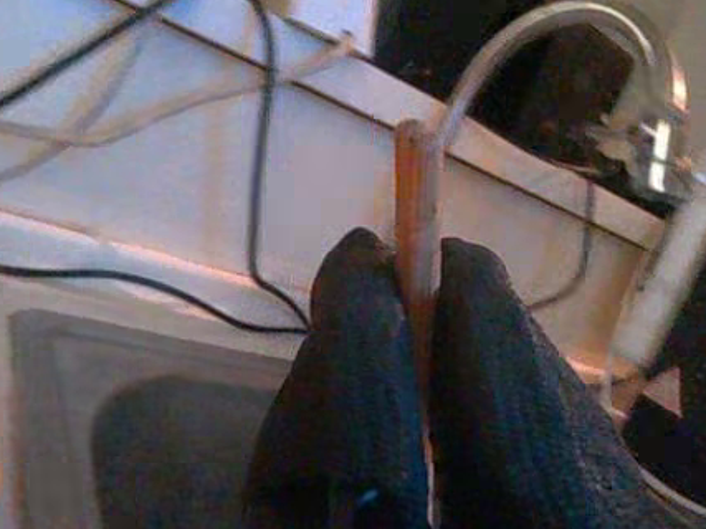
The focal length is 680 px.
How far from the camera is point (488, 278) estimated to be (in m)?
0.085

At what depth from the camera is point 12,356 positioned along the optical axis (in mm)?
374

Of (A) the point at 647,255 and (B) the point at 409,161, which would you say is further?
(A) the point at 647,255

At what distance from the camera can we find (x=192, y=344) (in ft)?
1.594

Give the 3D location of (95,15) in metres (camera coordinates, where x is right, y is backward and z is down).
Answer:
(-0.171, -0.428, -0.164)

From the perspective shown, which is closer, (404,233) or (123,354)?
(404,233)

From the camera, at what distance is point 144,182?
1.613 ft

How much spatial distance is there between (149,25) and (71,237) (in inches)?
6.37

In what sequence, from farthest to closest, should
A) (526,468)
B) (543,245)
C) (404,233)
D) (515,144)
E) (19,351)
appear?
1. (543,245)
2. (515,144)
3. (19,351)
4. (404,233)
5. (526,468)

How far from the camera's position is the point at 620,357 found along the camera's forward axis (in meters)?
0.716

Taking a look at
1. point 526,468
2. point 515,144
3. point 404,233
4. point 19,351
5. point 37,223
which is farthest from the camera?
point 515,144

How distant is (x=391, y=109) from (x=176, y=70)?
17.4cm

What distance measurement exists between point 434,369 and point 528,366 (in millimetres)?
15

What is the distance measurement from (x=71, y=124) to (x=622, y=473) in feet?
1.504

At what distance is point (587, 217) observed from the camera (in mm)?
706

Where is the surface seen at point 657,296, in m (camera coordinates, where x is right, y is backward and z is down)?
(0.311, -0.680, 0.034)

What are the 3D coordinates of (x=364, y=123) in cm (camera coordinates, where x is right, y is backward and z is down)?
(0.9, -55.7, -11.8)

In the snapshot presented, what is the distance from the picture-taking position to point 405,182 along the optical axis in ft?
0.266

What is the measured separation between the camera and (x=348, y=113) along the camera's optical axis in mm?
545

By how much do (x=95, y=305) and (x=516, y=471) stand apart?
1.493 ft

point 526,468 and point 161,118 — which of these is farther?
point 161,118

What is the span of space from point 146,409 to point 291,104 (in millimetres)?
251

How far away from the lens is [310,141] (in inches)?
21.22
